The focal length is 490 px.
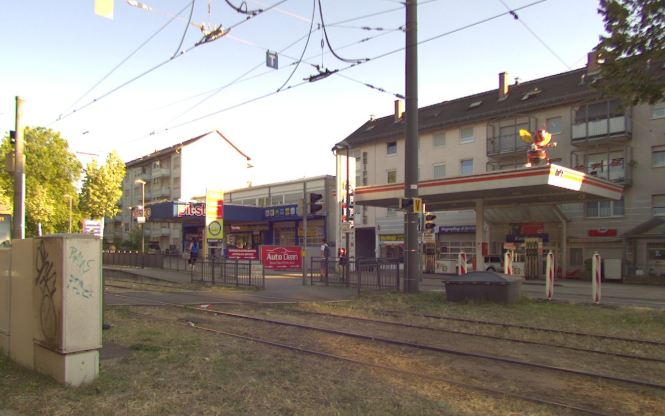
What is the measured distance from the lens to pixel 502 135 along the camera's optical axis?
39419 millimetres

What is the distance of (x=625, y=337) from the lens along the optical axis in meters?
8.42

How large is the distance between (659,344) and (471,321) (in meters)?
3.01

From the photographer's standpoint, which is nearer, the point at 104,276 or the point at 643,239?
the point at 104,276

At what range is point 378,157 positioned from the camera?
47158 millimetres

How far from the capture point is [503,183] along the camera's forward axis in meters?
24.5

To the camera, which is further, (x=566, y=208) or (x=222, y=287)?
(x=566, y=208)

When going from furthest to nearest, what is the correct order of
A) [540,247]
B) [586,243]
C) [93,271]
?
[586,243] → [540,247] → [93,271]

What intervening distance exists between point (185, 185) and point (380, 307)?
6008cm

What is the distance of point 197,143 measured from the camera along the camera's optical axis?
228 ft

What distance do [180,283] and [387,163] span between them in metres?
30.7

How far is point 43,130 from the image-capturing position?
62.7 meters

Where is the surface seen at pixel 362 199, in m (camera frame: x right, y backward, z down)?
(1.78, -30.34, -0.46)

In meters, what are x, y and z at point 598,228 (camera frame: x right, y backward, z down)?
(17.41, -34.27, 1.37)

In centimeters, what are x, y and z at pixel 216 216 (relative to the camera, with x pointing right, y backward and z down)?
(-945, -3947, 71)

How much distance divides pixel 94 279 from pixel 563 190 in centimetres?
2666

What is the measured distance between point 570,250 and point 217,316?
31422 mm

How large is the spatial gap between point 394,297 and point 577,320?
4.56 m

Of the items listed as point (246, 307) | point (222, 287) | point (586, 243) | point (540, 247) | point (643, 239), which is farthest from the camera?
point (586, 243)

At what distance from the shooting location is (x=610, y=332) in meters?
8.83

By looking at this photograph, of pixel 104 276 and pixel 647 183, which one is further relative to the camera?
pixel 647 183

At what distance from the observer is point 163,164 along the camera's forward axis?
237 ft

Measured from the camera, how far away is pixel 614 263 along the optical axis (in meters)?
31.2
